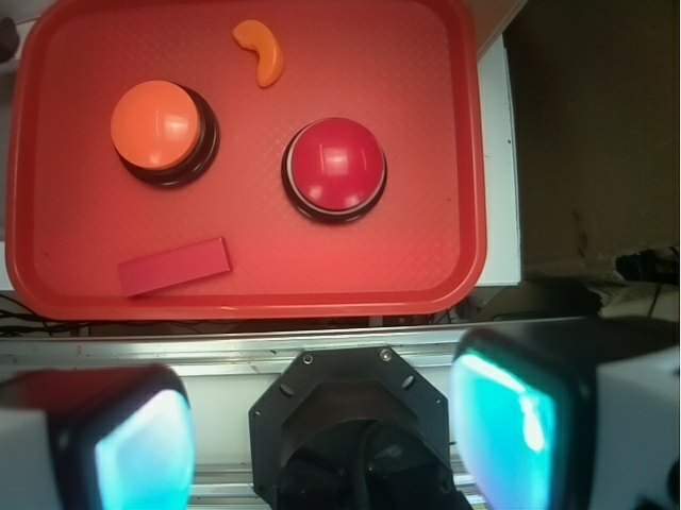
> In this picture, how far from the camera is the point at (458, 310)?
Roughly 29.5 centimetres.
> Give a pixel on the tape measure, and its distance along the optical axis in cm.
Not in this picture.
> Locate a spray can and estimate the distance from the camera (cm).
No spray can in this image.
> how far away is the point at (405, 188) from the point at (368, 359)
Roughly 14.3 centimetres.
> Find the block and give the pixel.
(172, 267)
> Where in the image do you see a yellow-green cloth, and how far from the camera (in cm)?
No yellow-green cloth in this image.
